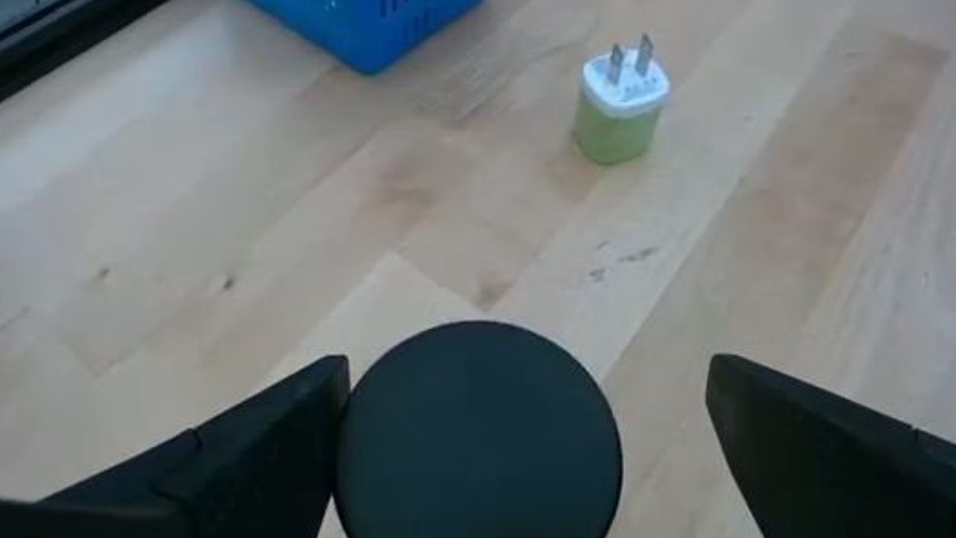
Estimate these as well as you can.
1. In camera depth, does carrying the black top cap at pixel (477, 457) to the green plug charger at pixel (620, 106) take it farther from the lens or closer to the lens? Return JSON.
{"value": "farther"}
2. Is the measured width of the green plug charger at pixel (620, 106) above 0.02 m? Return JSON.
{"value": true}
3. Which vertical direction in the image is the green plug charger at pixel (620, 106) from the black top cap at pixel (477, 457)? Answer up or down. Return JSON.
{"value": "up"}
